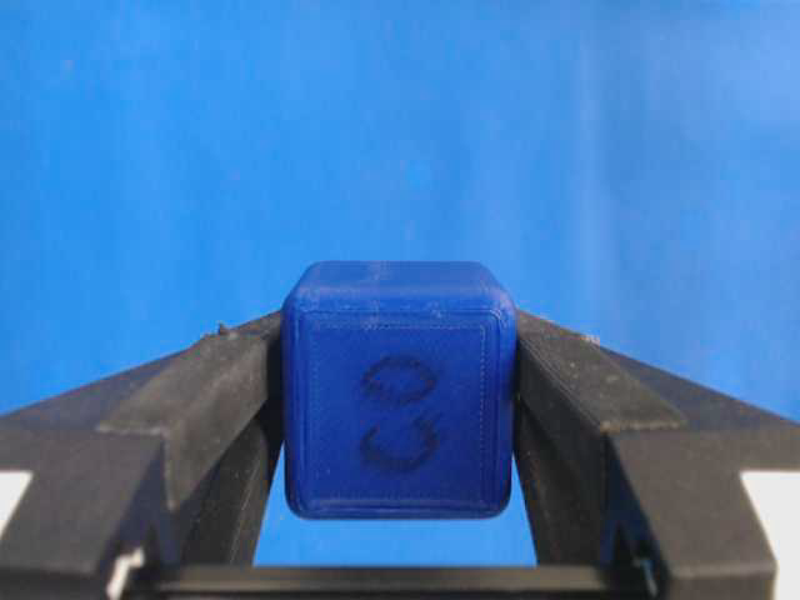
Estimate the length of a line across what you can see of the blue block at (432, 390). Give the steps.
Real size ≈ 3.8 cm
Endpoints: (283, 390), (513, 390)
Size in pixels = 513 - 283 = 230 px
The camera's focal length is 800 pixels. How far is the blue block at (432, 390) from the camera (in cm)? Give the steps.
Depth = focal length * real size / size in pixels = 800 * 3.8 / 230 = 13.2 cm
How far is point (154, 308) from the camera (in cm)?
38.3
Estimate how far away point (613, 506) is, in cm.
9.3
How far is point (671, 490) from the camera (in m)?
0.087
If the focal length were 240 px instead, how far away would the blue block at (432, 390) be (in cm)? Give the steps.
Depth = focal length * real size / size in pixels = 240 * 3.8 / 230 = 4.0 cm
